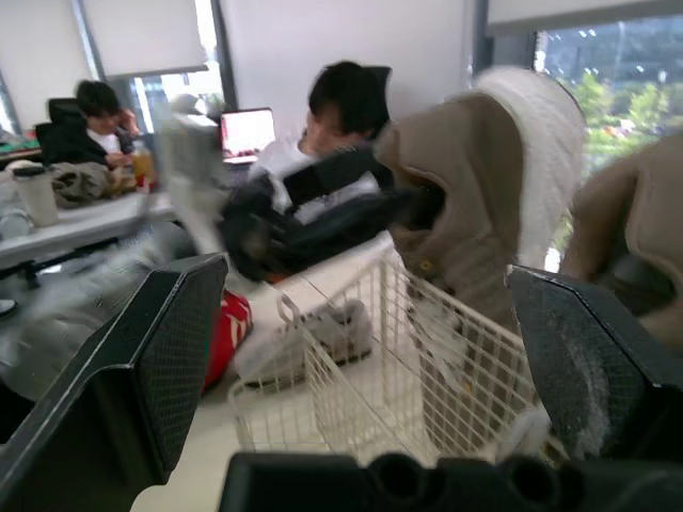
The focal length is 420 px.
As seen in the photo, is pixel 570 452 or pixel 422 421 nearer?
pixel 570 452

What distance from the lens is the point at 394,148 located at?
0.25m

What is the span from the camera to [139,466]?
2.59 inches

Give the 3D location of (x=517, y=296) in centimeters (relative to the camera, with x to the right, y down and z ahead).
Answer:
(4.1, 1.0, 9.8)

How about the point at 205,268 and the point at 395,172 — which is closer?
the point at 205,268

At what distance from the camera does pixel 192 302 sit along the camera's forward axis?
79mm

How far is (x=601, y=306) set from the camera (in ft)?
0.24

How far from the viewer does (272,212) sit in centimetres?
23.2

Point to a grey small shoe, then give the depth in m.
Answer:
[339, 333], 0.460 m

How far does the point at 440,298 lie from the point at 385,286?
7.3 cm

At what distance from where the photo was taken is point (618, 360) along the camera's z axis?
2.53 inches

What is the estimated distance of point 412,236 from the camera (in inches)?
10.82

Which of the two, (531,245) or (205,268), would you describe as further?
(531,245)

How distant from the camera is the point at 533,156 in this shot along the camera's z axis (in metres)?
0.24

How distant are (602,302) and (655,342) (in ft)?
0.04

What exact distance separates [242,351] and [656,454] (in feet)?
1.76

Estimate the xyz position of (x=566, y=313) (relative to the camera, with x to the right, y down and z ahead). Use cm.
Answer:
(4.2, 1.1, 7.8)

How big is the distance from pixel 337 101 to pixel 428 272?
2.569 ft
